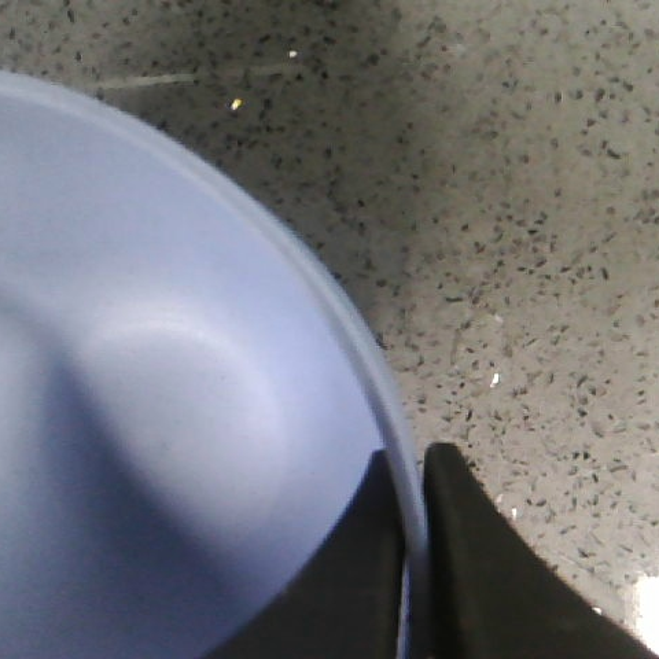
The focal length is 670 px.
1. Please find the distance between the periwinkle bowl at (140, 385) and the gripper's fingertips.
(1) 146 millimetres
(2) 68 millimetres
2
